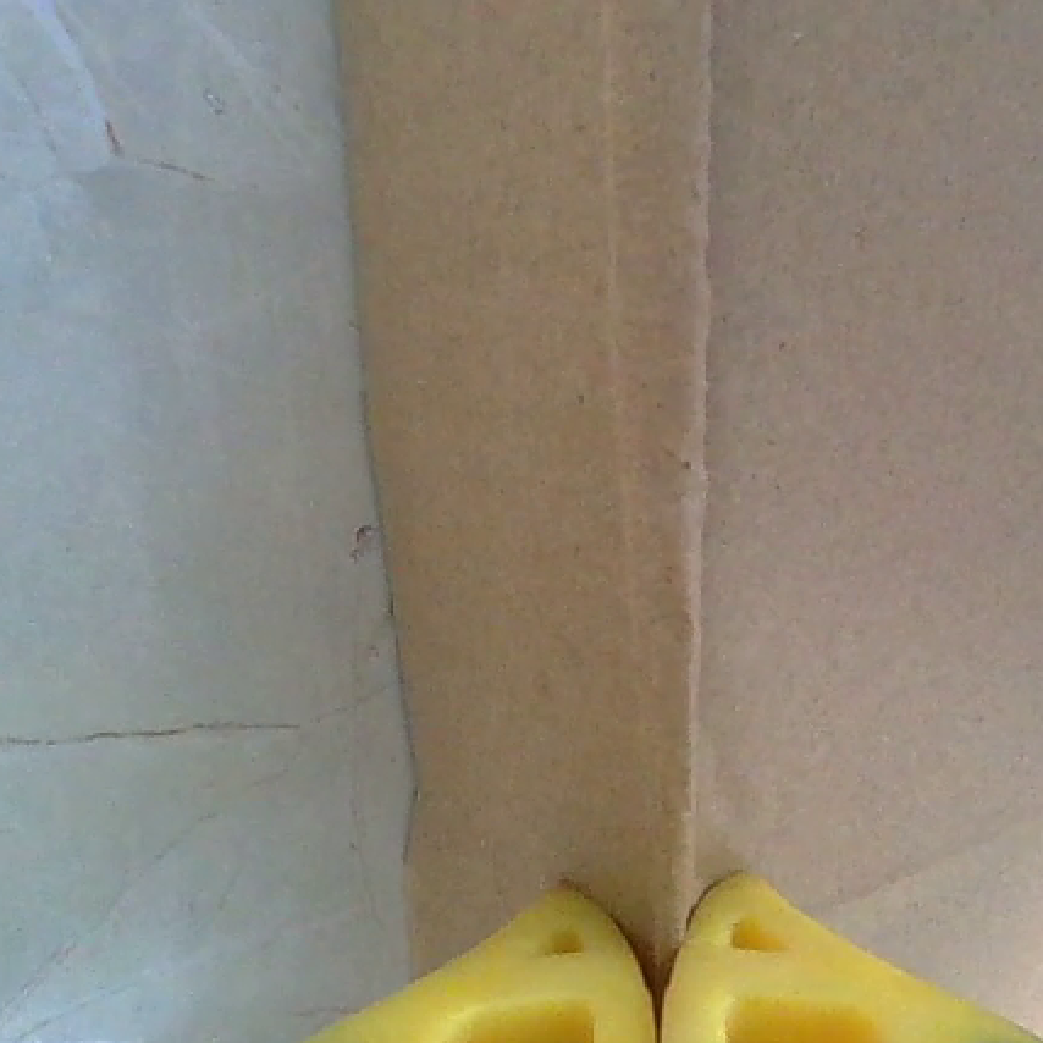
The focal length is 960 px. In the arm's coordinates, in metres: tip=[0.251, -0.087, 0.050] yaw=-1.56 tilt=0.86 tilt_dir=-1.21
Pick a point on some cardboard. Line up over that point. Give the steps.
Cardboard: pixel (1029, 311)
Spot straight below the gripper: (498, 873)
Offset right in the picture ~ 0.050 m
Offset up in the picture ~ 0.062 m
Picture right, in the arm's axes = (cos(yaw), sin(yaw)) = (cos(-1.56), sin(-1.56)) = (0.011, -1.000)
Picture up, in the arm's axes = (-sin(yaw), cos(yaw)) = (1.000, 0.011)
Move = offset right * picture right + offset up * picture up = 0.050 * (0.011, -1.000) + 0.062 * (1.000, 0.011) = (0.063, -0.049) m
Target = tip + move = (0.251, -0.087) + (0.063, -0.049) = (0.314, -0.136) m
Distance to move = sqrt(0.063**2 + (-0.049)**2) = 0.080 m
Lined up before the move (within 0.02 m)? 0.080 >= 0.02, so no
